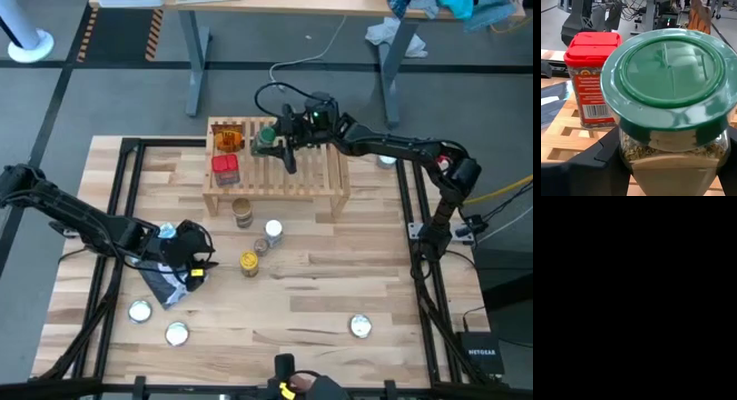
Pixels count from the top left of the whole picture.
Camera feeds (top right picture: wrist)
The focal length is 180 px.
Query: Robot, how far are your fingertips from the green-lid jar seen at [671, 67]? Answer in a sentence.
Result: I'd put it at 5.2 cm.
